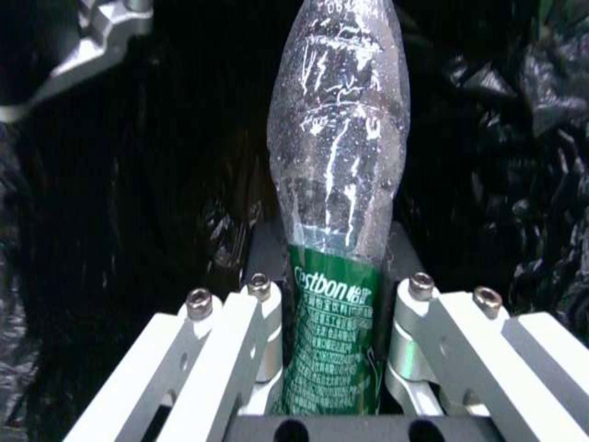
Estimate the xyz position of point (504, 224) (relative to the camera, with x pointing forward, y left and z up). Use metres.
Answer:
(0.172, -0.120, -0.001)

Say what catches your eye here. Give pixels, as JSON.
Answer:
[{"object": "clear bottle", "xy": [337, 153]}]

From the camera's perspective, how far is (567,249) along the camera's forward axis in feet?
0.519

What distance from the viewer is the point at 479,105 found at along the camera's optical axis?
6.51 inches

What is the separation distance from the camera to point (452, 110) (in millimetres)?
172

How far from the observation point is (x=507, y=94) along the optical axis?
157 millimetres

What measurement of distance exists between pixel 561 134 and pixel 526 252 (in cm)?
4.9

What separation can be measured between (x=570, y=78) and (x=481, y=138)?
1.57 inches

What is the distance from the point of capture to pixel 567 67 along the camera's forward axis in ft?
0.469

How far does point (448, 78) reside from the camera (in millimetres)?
170

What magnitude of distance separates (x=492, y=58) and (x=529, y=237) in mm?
77

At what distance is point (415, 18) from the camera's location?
16.9 centimetres

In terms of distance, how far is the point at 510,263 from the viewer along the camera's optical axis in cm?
17.3

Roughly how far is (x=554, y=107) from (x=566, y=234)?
50mm

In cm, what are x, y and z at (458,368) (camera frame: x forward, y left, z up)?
(7.1, -3.9, -2.6)
